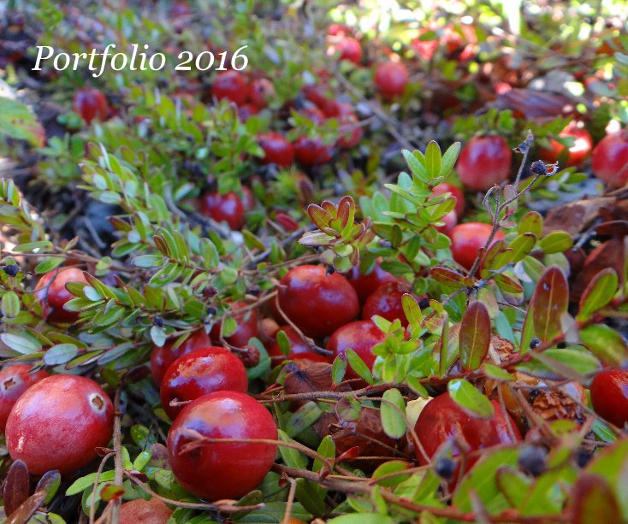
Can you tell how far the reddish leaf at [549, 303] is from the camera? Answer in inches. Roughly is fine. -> 4 in
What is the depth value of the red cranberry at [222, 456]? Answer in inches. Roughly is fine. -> 4 in
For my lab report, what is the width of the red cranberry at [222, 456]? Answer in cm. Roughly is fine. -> 2 cm
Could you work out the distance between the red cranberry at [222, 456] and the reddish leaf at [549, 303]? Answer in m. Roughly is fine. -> 0.06 m
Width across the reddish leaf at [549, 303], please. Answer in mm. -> 5 mm
